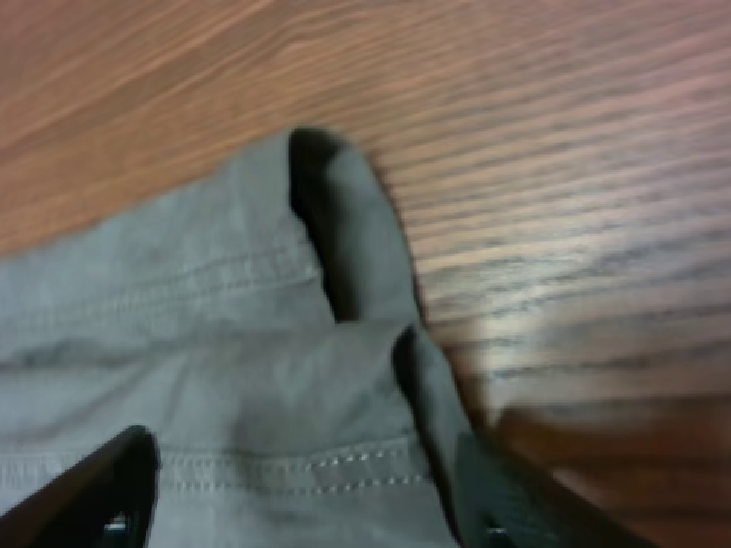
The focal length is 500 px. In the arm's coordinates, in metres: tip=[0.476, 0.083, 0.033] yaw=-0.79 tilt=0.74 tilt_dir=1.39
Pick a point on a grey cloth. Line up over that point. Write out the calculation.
Grey cloth: pixel (209, 321)
Where the gripper would land: (365, 430)
Offset right in the picture ≈ -0.055 m
Offset up in the picture ≈ 0.029 m
Picture right, in the arm's axes = (cos(yaw), sin(yaw)) = (cos(-0.79), sin(-0.79)) = (0.704, -0.710)
Picture up, in the arm's axes = (-sin(yaw), cos(yaw)) = (0.710, 0.704)
Move = offset right × picture right + offset up × picture up = -0.055 × (0.704, -0.710) + 0.029 × (0.710, 0.704) = (-0.018, 0.059) m
New position = tip + move = (0.476, 0.083) + (-0.018, 0.059) = (0.458, 0.142) m
Distance to move = √((-0.018)² + 0.059²) = 0.062 m
Lined up already (within 0.02 m)? 0.062 ≥ 0.02, so no
